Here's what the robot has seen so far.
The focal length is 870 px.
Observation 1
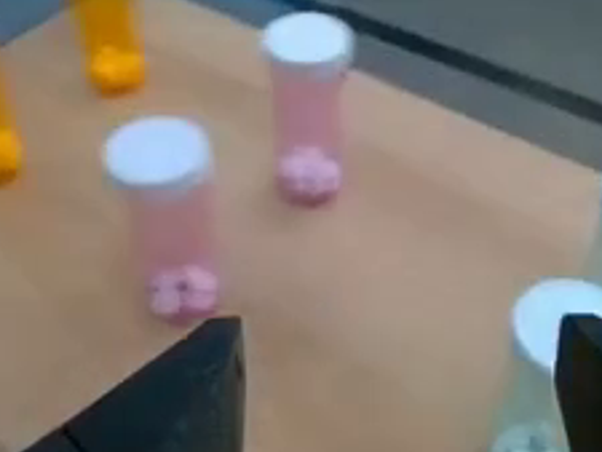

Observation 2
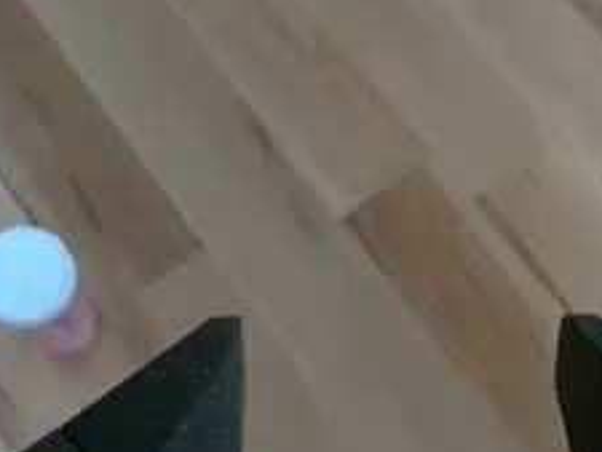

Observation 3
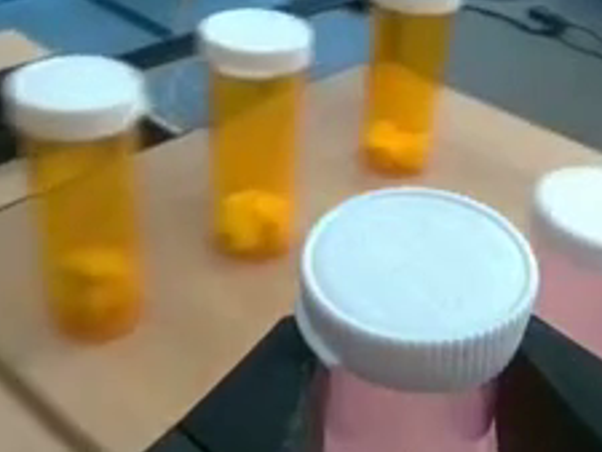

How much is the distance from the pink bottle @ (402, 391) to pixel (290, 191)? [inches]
6.0 in
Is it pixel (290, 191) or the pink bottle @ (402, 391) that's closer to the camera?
The pink bottle @ (402, 391)
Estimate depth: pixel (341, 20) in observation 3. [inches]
114.3 in
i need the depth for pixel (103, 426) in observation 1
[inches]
3.0 in
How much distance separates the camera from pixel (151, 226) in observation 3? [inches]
9.6 in
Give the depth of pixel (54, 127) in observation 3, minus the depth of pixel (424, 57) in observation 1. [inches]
-71.5 in
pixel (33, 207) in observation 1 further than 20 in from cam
No
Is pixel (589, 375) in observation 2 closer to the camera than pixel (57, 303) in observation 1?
Yes
